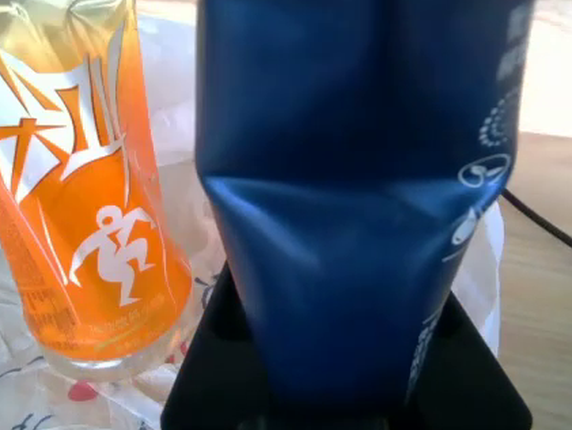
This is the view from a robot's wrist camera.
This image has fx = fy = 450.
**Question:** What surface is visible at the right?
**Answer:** A light wooden surface

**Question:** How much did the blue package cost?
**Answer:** Can't tell from the photo

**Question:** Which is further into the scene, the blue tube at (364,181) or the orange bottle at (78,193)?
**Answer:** The orange bottle

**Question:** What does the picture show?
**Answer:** A shiny dark blue package is held up close to the camera, with an orange container with white graphics standing to its left.

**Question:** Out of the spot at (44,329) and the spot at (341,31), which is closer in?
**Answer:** The spot at (341,31)

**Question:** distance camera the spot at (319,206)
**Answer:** Approximately 0.048 m

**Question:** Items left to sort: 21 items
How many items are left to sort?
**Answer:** There are 21 items left to sort.

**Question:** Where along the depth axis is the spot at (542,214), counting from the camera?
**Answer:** Approximately 0.291 m

